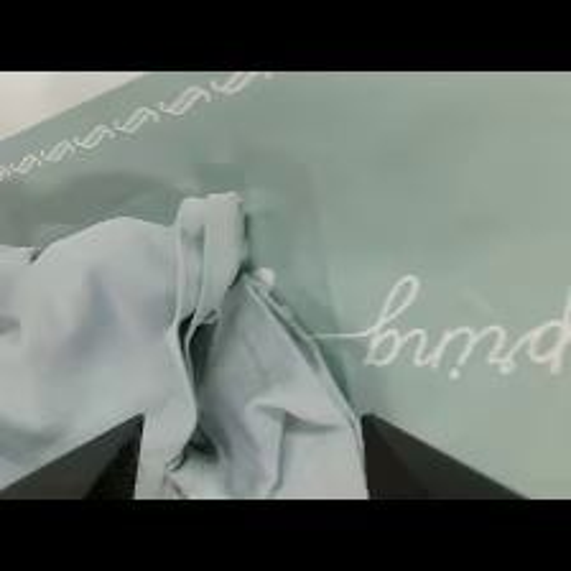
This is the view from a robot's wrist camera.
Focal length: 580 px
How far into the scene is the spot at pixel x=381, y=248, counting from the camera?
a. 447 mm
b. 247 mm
b
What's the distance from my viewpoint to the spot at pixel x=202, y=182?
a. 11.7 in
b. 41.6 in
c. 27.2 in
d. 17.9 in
a
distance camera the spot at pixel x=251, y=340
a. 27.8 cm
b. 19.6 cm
a
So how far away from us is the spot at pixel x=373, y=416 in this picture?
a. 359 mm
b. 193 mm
b
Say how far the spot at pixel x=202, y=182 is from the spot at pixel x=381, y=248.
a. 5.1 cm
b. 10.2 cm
b
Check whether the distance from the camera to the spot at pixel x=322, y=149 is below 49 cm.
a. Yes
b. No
a
